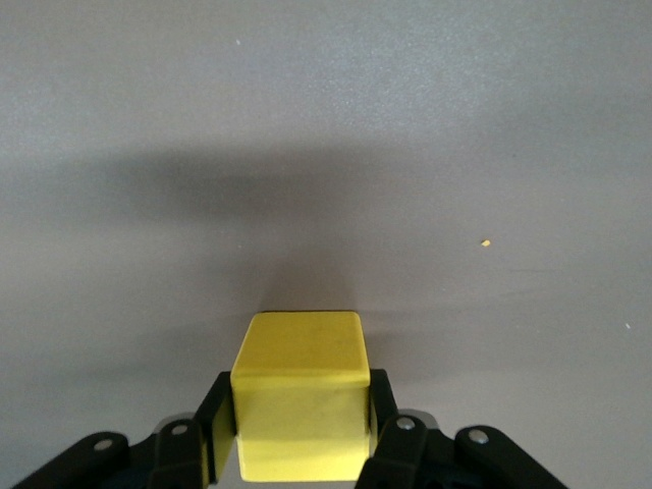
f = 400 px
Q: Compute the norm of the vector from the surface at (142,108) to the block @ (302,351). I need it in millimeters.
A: Roughly 115 millimeters in a straight line.
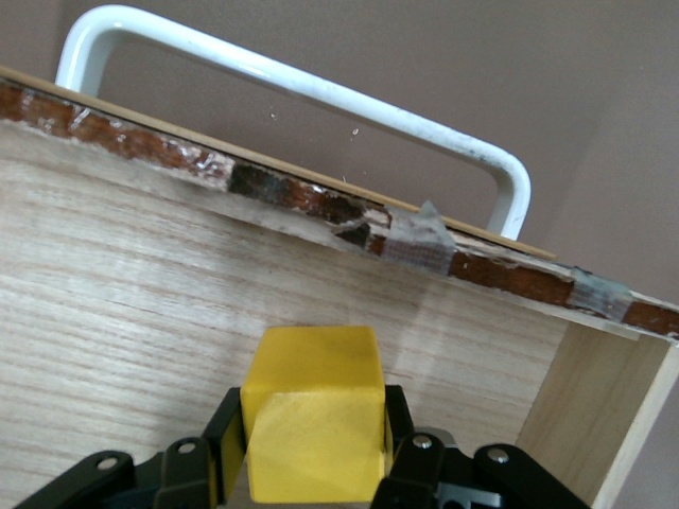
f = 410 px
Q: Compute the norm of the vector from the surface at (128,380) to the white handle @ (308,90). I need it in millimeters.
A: Roughly 138 millimeters in a straight line.
